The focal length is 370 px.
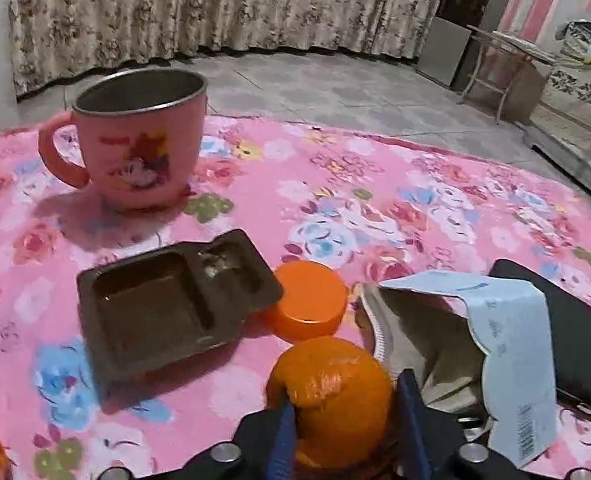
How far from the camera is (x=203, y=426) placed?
0.127 metres

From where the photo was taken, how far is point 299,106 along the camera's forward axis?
1.579 m

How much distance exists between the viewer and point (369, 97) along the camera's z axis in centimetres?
184.0

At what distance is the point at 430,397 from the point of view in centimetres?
11.4

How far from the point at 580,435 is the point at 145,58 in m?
2.249

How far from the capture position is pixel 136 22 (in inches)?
63.92

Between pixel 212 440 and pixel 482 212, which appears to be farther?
pixel 482 212

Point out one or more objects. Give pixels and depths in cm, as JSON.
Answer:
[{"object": "orange peel", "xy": [329, 400], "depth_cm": 9.5}]

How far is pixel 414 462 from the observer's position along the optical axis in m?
0.072

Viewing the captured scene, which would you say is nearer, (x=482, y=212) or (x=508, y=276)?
(x=508, y=276)

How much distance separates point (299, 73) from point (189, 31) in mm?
696

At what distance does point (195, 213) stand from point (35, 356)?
0.121 meters

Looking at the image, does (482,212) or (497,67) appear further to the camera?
(497,67)

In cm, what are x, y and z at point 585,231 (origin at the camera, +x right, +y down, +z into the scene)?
(27.9, -1.9, 28.5)

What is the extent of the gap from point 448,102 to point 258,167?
2274 millimetres

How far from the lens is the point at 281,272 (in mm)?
175

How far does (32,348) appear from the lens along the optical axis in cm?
13.7

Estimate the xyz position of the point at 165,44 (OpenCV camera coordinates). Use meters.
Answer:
(-0.754, -1.105, 1.803)
